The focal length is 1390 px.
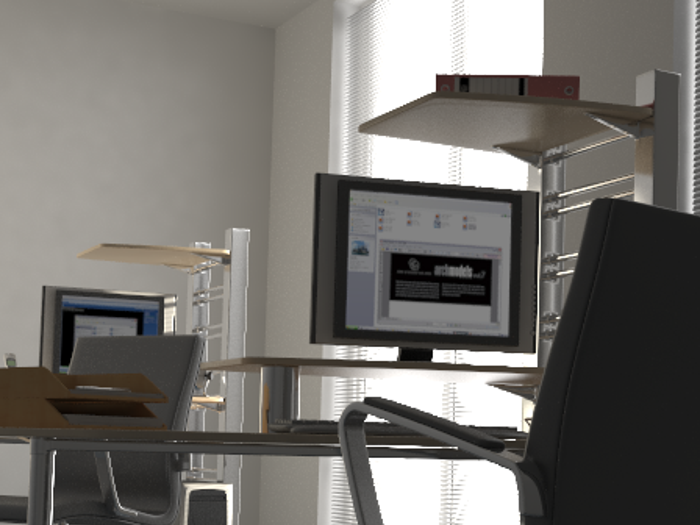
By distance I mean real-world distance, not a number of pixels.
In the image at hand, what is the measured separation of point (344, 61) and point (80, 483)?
3.28 m

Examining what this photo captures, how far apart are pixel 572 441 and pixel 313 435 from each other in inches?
25.3

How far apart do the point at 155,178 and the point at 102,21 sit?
0.84 m

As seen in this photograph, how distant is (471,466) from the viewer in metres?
5.52

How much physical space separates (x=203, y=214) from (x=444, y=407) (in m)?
2.27

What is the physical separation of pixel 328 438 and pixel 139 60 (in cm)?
542

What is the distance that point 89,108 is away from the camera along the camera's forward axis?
7355mm

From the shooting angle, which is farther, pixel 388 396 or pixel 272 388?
pixel 388 396

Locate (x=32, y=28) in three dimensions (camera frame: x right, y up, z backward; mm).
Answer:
(-1579, 1160, -7280)

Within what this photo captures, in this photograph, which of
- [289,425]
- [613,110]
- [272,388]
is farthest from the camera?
[613,110]

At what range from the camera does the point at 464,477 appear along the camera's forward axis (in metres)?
5.82

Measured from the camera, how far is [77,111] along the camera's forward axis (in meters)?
7.33

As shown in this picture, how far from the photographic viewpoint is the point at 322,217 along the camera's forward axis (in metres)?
3.07

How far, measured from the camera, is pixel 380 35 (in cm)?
671

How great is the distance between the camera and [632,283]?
1818mm

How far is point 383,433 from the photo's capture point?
8.09ft

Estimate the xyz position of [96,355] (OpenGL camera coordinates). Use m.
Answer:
(-0.81, -0.30, -4.53)

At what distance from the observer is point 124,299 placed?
5643 mm

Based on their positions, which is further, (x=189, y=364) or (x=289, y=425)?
(x=189, y=364)

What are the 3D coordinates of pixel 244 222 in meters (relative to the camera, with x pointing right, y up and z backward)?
(-0.56, 0.21, -7.63)

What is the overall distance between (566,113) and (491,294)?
1.43 feet

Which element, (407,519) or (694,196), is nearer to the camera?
(694,196)

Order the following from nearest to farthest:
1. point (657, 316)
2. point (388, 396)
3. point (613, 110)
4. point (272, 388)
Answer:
point (657, 316) → point (272, 388) → point (613, 110) → point (388, 396)
